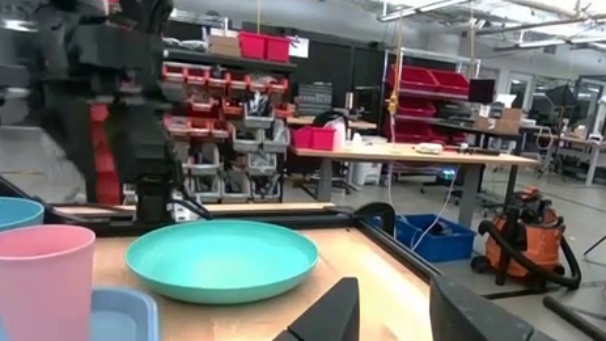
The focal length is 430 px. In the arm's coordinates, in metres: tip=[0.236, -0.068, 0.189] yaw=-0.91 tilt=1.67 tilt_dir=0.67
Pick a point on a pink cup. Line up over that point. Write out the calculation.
Pink cup: at (37, 259)
Going straight down, the gripper lands: below the image
Offset right in the image ≈ -0.250 m
Offset up in the image ≈ 0.210 m
Image right, in the arm's axes = (cos(yaw), sin(yaw)) = (cos(-0.91), sin(-0.91)) = (0.614, -0.790)
Image up, in the arm's axes = (-sin(yaw), cos(yaw)) = (0.790, 0.614)
Move = offset right * image right + offset up * image up = -0.250 * (0.614, -0.790) + 0.210 * (0.790, 0.614) = (0.012, 0.326) m
New position = tip + move = (0.236, -0.068) + (0.012, 0.326) = (0.248, 0.258) m
Length of the move = sqrt(0.012^2 + 0.326^2) = 0.326 m
Already lined up (within 0.02 m)? 0.326 >= 0.02, so no
